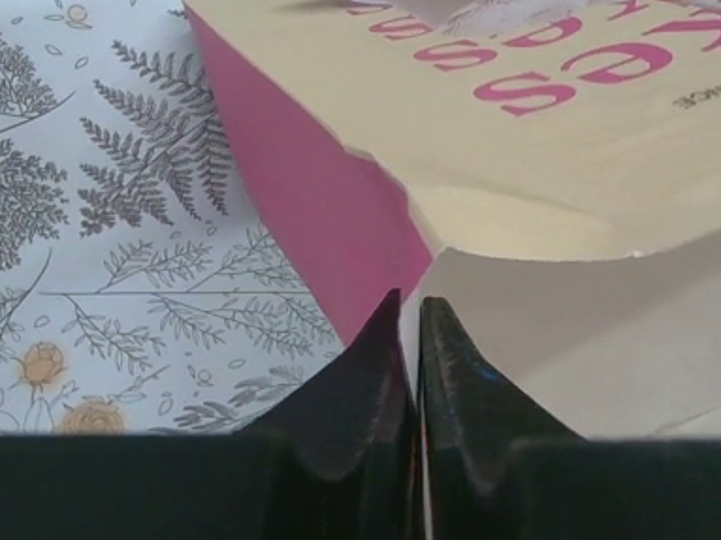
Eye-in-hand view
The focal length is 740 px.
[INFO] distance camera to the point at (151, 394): 37.4cm
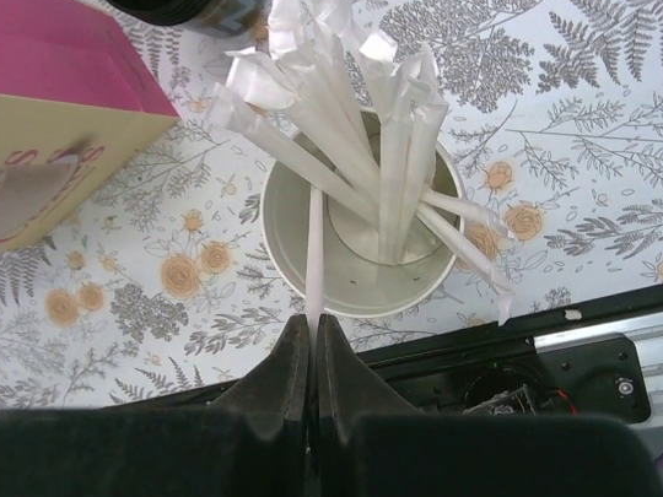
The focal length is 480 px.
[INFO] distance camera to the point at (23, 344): 50.6cm
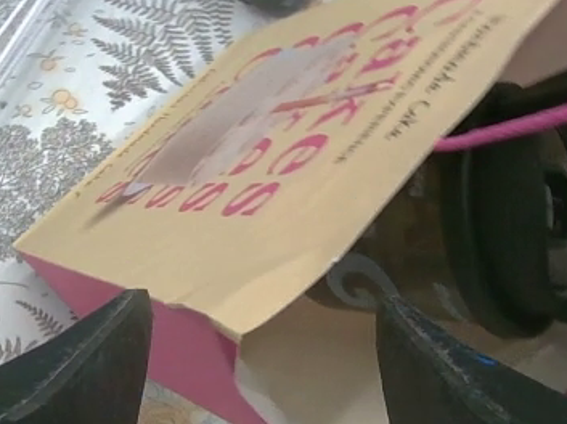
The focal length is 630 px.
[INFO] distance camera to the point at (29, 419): 7.6cm
